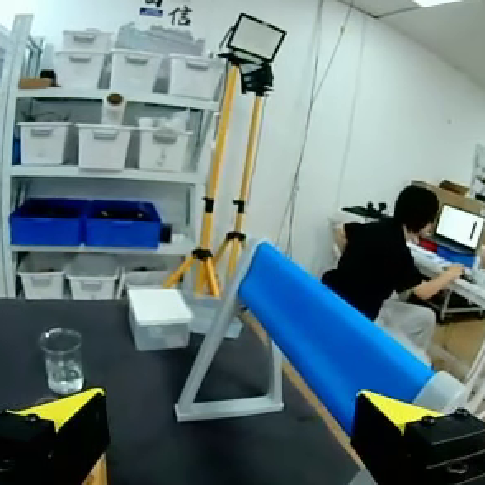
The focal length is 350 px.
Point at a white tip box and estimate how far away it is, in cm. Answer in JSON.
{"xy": [160, 317], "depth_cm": 61.0}
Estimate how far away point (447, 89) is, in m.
2.78
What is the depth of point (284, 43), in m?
2.19
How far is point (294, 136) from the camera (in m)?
2.50
